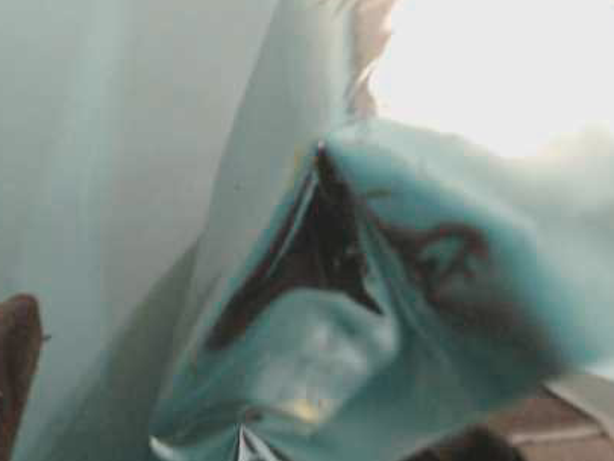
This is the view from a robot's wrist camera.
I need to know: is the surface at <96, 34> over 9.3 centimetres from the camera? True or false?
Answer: True
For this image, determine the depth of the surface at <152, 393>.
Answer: About 16 centimetres
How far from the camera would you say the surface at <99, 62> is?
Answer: About 20 centimetres
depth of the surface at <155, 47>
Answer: About 21 centimetres
